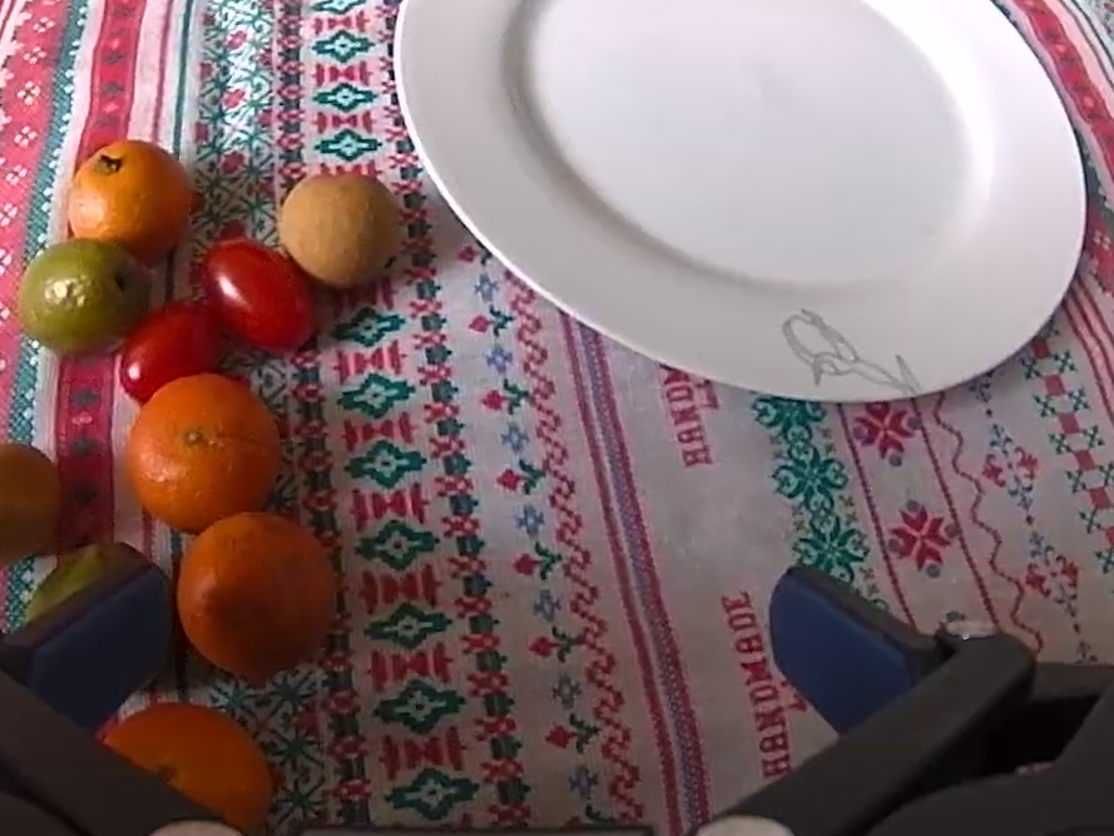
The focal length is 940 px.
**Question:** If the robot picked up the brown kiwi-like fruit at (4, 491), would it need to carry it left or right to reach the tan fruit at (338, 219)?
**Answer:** Right

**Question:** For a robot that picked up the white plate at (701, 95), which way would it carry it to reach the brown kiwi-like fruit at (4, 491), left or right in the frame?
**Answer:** Left

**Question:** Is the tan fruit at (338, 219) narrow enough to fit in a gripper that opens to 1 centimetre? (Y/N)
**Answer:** N

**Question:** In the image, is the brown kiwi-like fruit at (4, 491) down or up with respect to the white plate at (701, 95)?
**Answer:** Down

